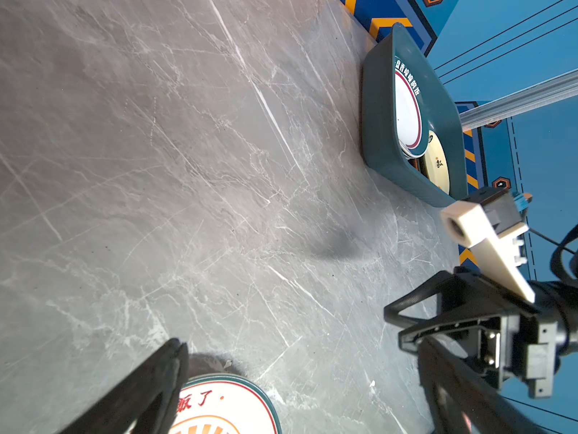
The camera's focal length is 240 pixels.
I'm trying to figure out if the spot at pixel 387,60 or the spot at pixel 82,119 is closer to the camera. Which?
The spot at pixel 82,119
Tell me which of the spot at pixel 428,267 and the spot at pixel 292,119 sits nearer to the lens.
The spot at pixel 292,119
In this image, is the spot at pixel 566,214 over 0.3 metres away from the camera? (yes/no)
Yes
depth from camera for the spot at pixel 111,311
Approx. 0.181 metres
What depth would a depth sensor at the camera report for the spot at pixel 216,114?
Approx. 0.247 metres
